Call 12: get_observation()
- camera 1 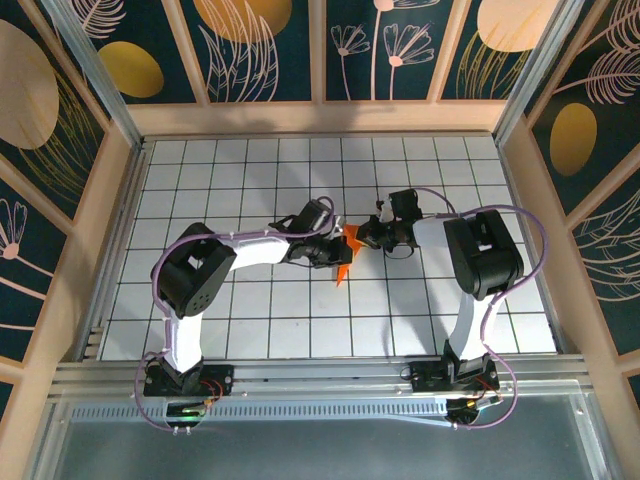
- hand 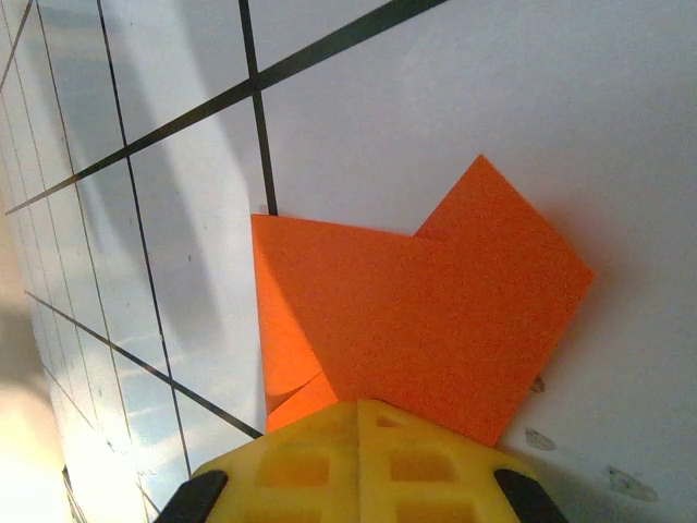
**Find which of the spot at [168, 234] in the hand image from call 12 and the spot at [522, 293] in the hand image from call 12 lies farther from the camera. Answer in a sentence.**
The more distant is the spot at [168, 234] in the hand image from call 12.

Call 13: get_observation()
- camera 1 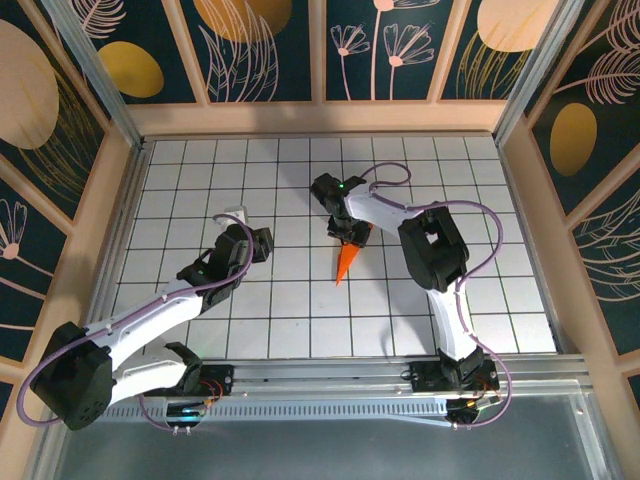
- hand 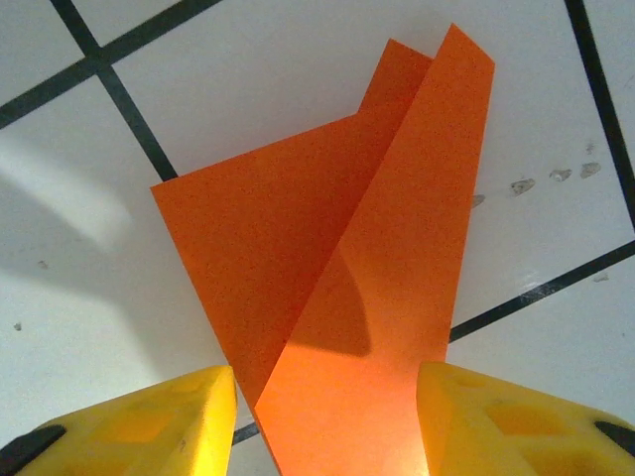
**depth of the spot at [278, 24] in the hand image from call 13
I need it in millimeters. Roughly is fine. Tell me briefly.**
85 mm, roughly.

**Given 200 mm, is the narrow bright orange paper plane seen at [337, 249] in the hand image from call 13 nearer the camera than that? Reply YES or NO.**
YES

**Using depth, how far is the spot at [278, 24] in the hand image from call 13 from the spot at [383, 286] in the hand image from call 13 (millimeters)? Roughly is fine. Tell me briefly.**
~64 mm

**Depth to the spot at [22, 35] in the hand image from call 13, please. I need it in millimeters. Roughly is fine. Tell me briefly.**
It's roughly 84 mm from the lens.

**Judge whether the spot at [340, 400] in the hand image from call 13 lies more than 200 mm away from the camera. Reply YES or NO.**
NO

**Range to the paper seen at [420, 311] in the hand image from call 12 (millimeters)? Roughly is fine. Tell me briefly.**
That's 75 mm.

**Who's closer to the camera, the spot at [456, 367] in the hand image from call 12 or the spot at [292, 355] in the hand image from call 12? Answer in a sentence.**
The spot at [456, 367] in the hand image from call 12 is nearer.

